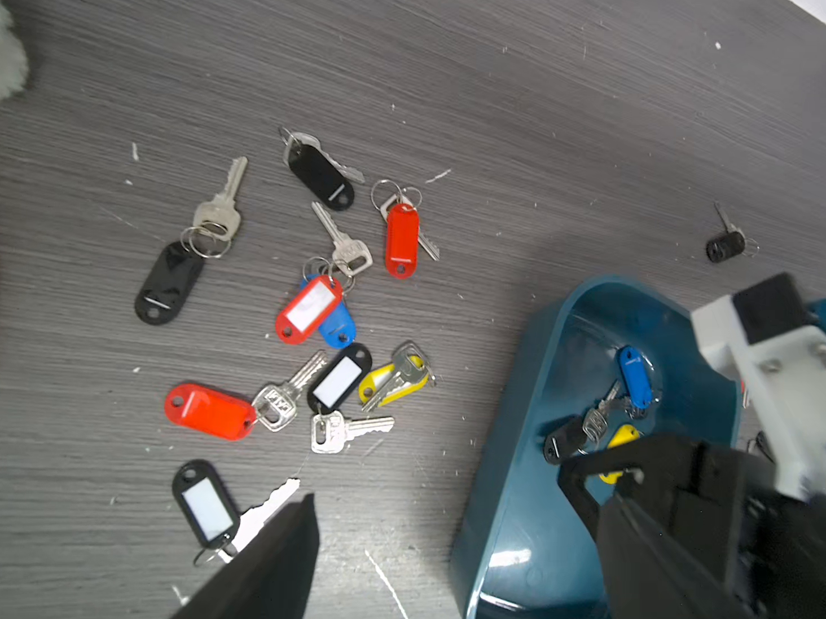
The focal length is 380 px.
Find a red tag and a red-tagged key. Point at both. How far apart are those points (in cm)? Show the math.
Red tag: pixel (319, 299), depth ≈ 23.9 cm
Red-tagged key: pixel (202, 409), depth ≈ 21.9 cm
Difference across the image ≈ 8.6 cm
Depth difference = 23.9 - 21.9 = 2.0 cm
Straight-line distance = √(difference across the image² + depth difference²) = √(8.6² + 2.0²) = 8.8 cm
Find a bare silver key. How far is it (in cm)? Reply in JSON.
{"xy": [352, 259], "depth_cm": 25.5}
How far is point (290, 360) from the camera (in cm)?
24.1
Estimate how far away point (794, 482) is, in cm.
13.7
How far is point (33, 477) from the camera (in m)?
0.20
